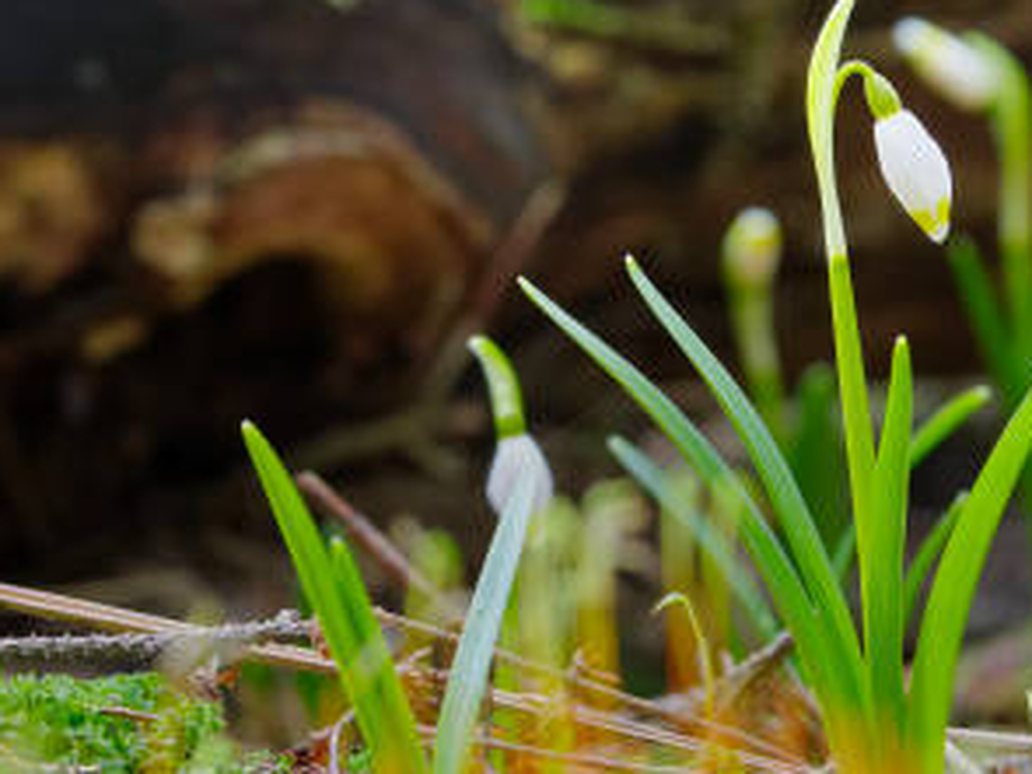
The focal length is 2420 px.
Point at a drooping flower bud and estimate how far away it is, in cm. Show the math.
Pixel: (914, 169)
Opposite edges: (893, 113), (942, 239)
Apparent size = √((942 - 893)² + (239 - 113)²) = 135 px
True size ≈ 1.6 cm
Distance from the camera = focal length · true size / apparent size = 2420 · 1.6 / 135 = 28.7 cm
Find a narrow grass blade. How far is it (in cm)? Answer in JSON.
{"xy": [995, 506], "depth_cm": 27.0}
